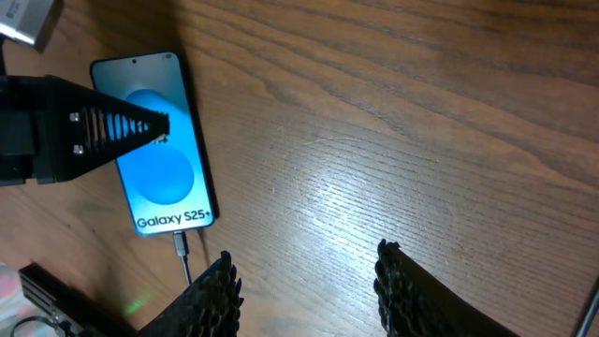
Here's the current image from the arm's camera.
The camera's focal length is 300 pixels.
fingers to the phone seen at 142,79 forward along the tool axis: 7 in
